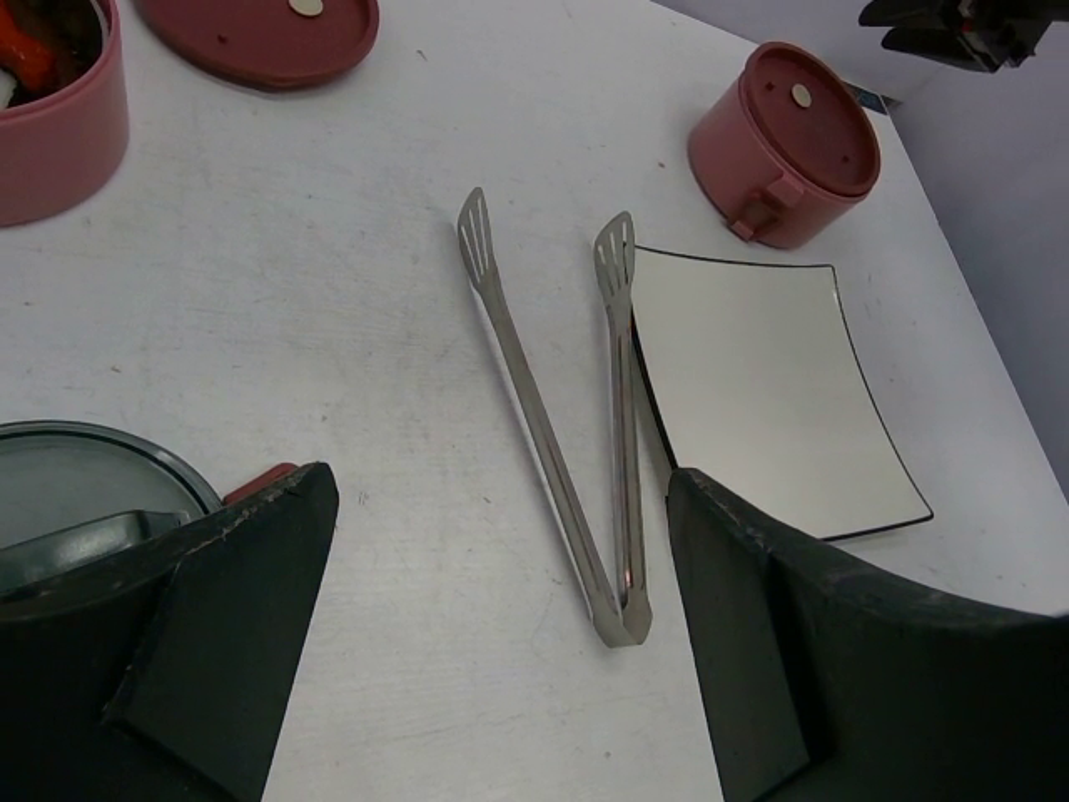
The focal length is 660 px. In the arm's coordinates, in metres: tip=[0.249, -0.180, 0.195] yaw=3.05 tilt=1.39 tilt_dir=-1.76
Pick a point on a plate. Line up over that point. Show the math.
Plate: pixel (769, 385)
Where the gripper would land: (328, 614)
Offset right in the image ≈ 0.281 m
Offset up in the image ≈ 0.177 m
Image right, in the arm's axes = (cos(yaw), sin(yaw)) = (cos(3.05), sin(3.05)) = (-0.996, 0.091)
Image up, in the arm's axes = (-sin(yaw), cos(yaw)) = (-0.091, -0.996)
Move = offset right × image right + offset up × image up = 0.281 × (-0.996, 0.091) + 0.177 × (-0.091, -0.996) = (-0.296, -0.151) m
Target = tip + move = (0.249, -0.180) + (-0.296, -0.151) = (-0.047, -0.331) m
Length of the move = √((-0.296)² + (-0.151)²) = 0.332 m
Already lined up (within 0.02 m)? 0.332 ≥ 0.02, so no
